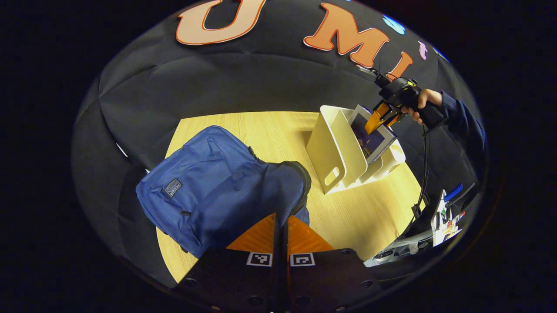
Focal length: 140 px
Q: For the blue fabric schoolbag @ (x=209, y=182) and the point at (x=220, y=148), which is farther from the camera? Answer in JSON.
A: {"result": "point at (x=220, y=148)"}
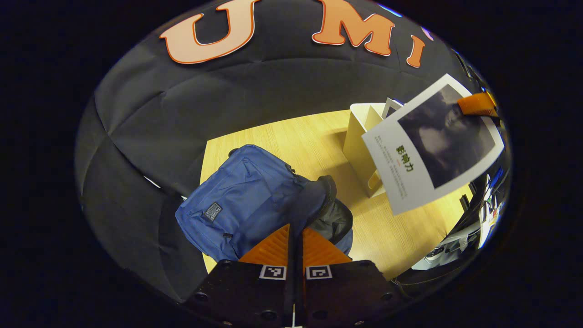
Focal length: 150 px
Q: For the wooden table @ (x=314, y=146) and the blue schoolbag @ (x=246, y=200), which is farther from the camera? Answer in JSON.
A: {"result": "wooden table"}
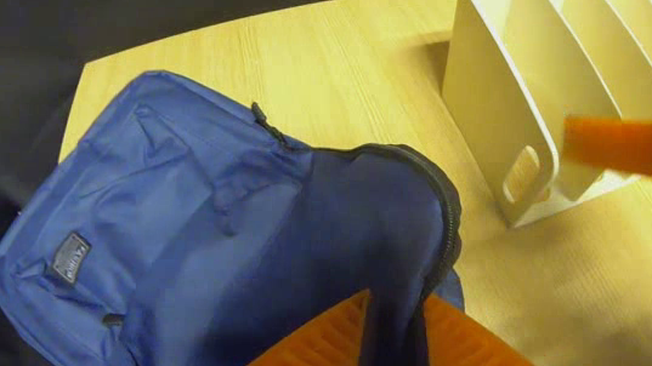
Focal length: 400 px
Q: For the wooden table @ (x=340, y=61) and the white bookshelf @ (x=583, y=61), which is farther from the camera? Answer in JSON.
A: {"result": "wooden table"}
